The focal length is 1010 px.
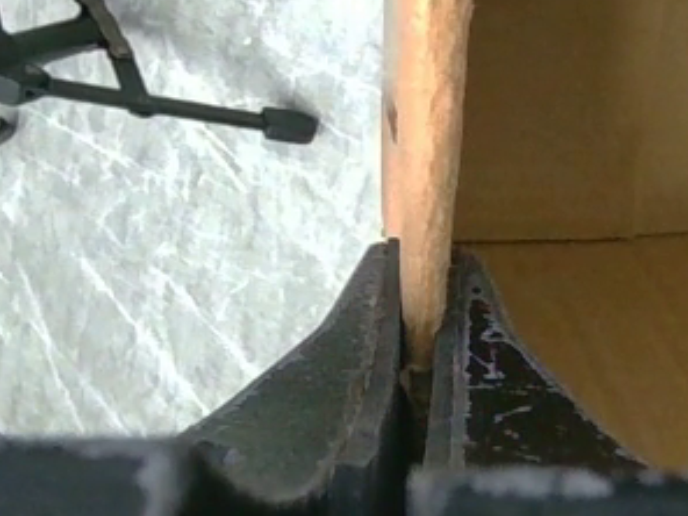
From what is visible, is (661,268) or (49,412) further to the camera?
(49,412)

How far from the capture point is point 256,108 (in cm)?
42.2

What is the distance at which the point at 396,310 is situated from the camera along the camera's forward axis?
4.54 inches

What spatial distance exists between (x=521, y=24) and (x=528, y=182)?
0.038 meters

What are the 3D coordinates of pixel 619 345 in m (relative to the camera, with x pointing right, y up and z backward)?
(0.059, -0.019, -0.211)

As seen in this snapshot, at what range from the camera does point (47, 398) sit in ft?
1.782

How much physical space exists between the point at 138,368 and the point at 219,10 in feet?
0.611

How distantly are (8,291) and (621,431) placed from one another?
0.401 m

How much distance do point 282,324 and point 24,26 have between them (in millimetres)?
174

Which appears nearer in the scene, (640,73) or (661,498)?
(661,498)

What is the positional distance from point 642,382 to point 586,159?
6.0 cm

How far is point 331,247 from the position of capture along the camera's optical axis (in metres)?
0.431

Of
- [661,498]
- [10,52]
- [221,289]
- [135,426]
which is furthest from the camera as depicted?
[135,426]

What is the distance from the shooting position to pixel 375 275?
127 mm

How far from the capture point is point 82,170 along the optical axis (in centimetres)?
47.5

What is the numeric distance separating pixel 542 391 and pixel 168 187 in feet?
1.245

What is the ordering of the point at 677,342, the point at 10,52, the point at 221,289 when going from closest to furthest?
the point at 677,342, the point at 10,52, the point at 221,289

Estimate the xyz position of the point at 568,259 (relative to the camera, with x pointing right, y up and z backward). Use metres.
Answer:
(0.054, 0.000, -0.239)

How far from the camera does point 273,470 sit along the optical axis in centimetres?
7.5

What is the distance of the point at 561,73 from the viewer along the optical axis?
0.228 metres

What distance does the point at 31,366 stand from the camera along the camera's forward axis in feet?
1.768

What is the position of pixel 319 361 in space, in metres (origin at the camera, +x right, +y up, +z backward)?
(-0.002, -0.010, -0.101)
